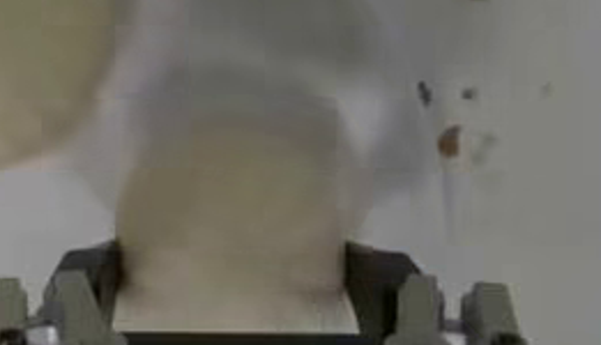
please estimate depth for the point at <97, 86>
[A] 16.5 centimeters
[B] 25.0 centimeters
B

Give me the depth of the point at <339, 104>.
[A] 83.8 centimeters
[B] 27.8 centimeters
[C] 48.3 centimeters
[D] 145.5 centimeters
B

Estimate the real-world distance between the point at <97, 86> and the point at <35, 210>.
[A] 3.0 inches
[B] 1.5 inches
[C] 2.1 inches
C

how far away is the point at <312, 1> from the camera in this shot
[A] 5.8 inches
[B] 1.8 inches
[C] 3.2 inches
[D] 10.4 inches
D

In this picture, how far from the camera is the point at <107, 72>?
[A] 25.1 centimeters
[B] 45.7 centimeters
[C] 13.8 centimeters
A

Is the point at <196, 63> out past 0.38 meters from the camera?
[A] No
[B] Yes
A

